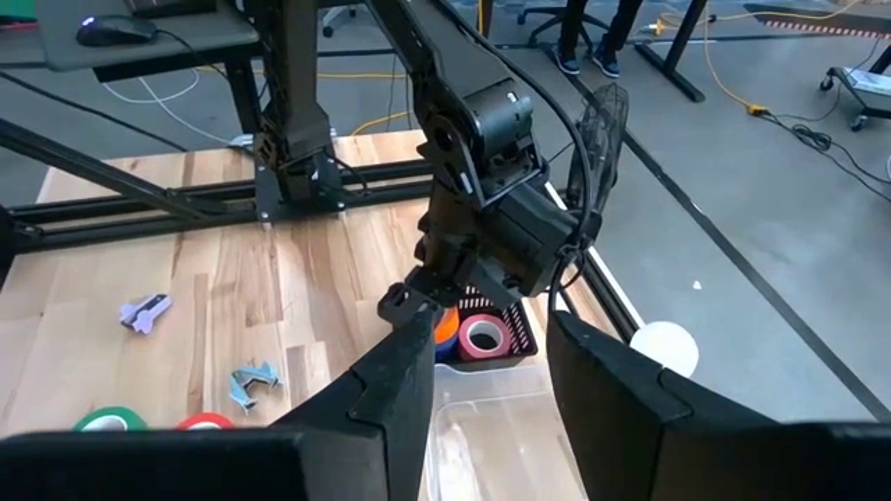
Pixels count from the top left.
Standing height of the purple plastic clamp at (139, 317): 24 mm
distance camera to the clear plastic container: 487 mm
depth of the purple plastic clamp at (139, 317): 515 mm
